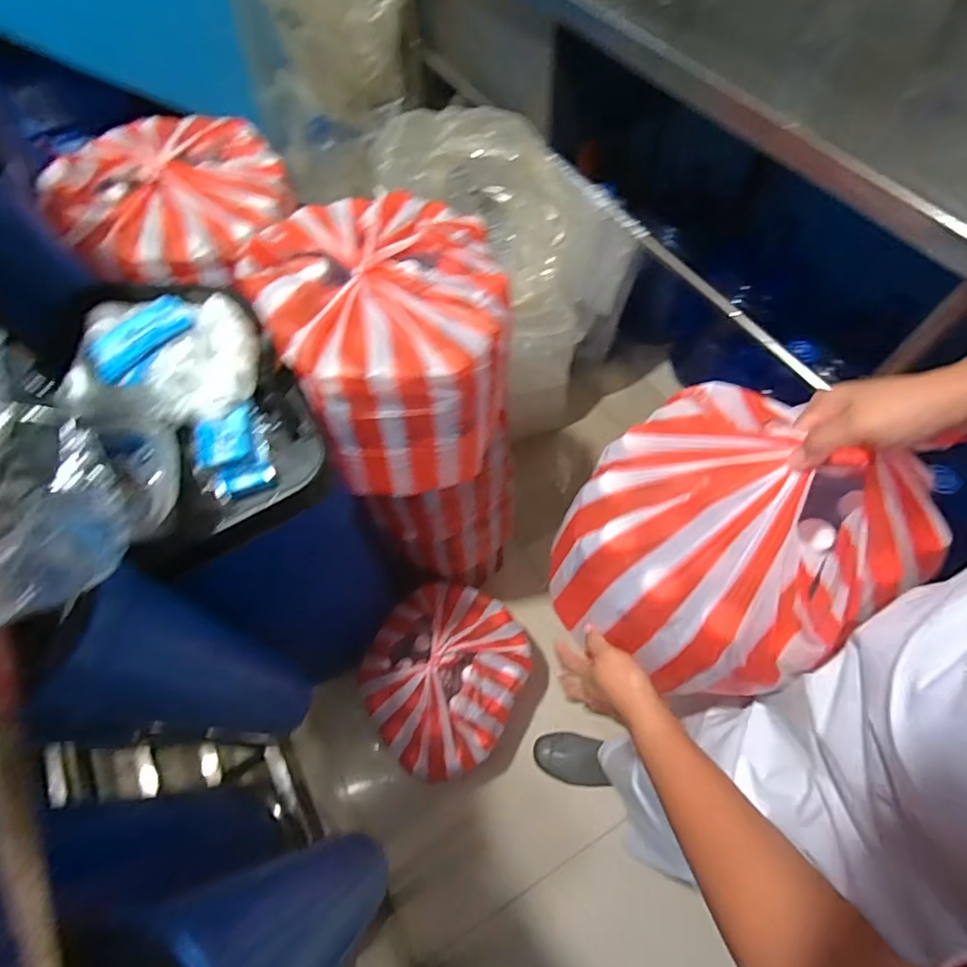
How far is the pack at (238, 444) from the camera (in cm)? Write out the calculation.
Edges: (219, 416), (248, 496)
Actual size ≈ 8.6 cm
Size in pixels = √((248 − 219)² + (496 − 416)²) = 85 px
Focal length ≈ 530 px
Distance from the camera = focal length × actual size / size in pixels = 530 × 8.6 / 85 = 53.6 cm
